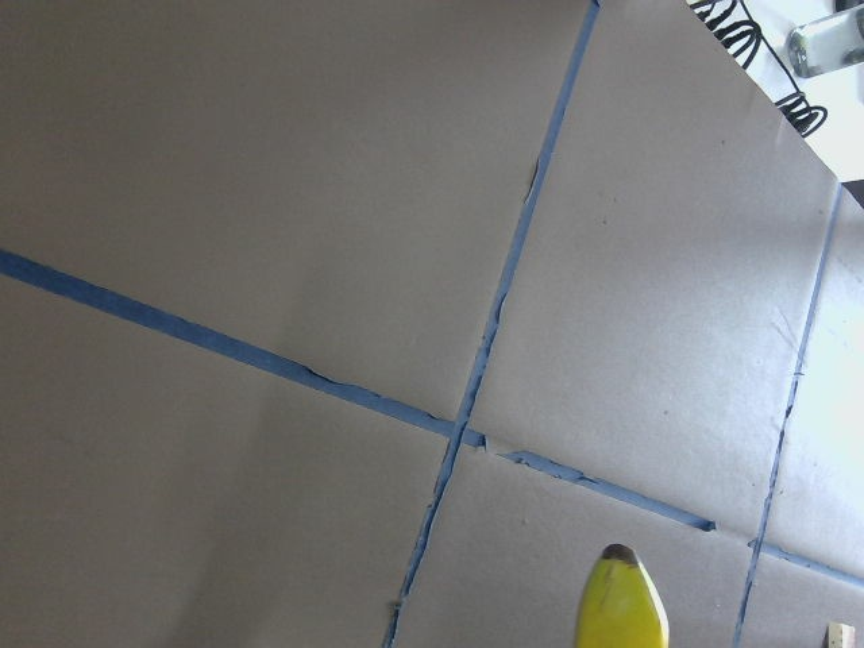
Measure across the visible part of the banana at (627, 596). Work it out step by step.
Actual size ≈ 3.1 cm
Endpoints: (582, 596), (658, 596)
Size in pixels = 658 - 582 = 76 px
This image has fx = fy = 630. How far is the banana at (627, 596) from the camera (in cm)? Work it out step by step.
Distance from the camera = focal length * actual size / size in pixels = 630 * 3.1 / 76 = 25.7 cm
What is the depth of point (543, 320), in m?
0.440
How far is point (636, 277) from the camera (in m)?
0.496
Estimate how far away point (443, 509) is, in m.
0.395
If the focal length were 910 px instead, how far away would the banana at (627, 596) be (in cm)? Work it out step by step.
Distance from the camera = focal length * actual size / size in pixels = 910 * 3.1 / 76 = 37.1 cm
